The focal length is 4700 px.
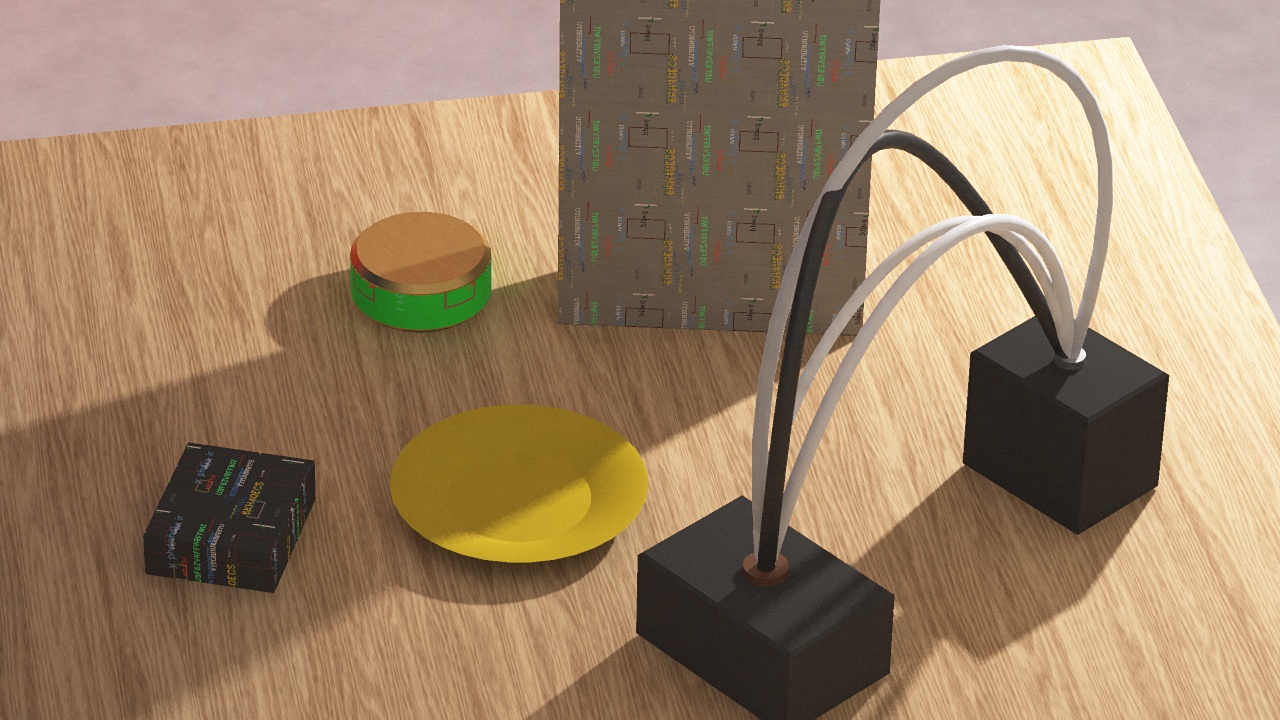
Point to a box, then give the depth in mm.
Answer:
(230, 517), 2622 mm

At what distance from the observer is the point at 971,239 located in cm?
290.4

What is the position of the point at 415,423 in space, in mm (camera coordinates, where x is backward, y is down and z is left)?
(-2743, 37, 131)

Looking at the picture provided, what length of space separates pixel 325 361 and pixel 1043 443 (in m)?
0.439

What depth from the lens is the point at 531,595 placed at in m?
2.616

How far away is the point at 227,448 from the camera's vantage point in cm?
267.3

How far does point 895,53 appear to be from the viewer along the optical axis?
176.69 inches

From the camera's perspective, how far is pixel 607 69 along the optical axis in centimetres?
271.6

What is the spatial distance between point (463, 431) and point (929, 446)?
27.1 cm

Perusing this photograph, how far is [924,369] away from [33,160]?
59.0 cm

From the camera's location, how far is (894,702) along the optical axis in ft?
8.357

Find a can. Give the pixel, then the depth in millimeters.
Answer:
[420, 271], 2806 millimeters

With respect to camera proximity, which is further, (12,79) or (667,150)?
(12,79)

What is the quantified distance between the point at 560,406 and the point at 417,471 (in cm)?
11.4

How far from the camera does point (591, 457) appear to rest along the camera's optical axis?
2.704 metres

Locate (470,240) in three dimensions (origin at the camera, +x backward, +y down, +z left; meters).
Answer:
(-2.833, -0.072, 0.102)

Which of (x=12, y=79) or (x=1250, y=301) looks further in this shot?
(x=12, y=79)

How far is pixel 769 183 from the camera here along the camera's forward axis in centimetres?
275.7

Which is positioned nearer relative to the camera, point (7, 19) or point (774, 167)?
point (774, 167)
